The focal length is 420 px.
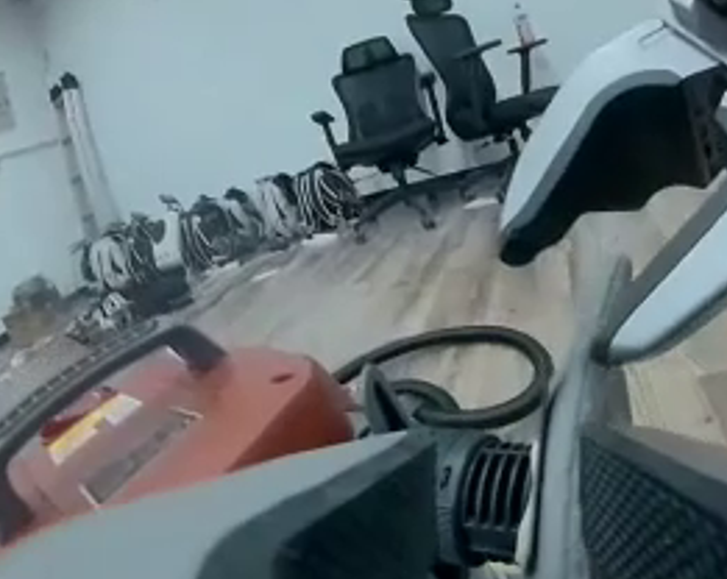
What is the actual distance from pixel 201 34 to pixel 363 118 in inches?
64.34

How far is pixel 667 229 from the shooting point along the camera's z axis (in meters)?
1.030

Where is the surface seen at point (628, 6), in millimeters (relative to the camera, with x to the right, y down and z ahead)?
(1436, -1651, 1742)

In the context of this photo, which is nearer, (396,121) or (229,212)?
(396,121)

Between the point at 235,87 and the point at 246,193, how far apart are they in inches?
31.11

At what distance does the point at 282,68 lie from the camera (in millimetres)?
2787

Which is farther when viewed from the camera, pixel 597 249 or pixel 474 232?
pixel 474 232

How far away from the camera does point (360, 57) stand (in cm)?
243.0

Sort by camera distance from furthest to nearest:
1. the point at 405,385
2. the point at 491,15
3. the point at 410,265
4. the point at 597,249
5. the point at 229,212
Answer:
the point at 229,212
the point at 491,15
the point at 410,265
the point at 597,249
the point at 405,385

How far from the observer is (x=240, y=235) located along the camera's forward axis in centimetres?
307.5

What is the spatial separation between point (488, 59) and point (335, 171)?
120.5cm

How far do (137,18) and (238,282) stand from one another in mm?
2602

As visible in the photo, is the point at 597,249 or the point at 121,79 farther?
the point at 121,79

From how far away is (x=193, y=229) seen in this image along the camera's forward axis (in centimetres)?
290.8

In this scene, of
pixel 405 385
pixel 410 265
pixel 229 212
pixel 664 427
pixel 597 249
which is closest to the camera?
pixel 664 427

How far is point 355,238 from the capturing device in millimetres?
2336

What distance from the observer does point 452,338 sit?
98.4 centimetres

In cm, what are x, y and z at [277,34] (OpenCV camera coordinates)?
(-69.0, -172.9, 269.6)

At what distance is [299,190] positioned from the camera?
2809 millimetres

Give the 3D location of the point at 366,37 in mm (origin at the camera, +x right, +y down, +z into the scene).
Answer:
(-60, -1610, 2466)

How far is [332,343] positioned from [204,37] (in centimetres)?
286.2

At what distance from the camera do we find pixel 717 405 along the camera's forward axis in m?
0.488

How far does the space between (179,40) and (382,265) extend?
2.729 meters
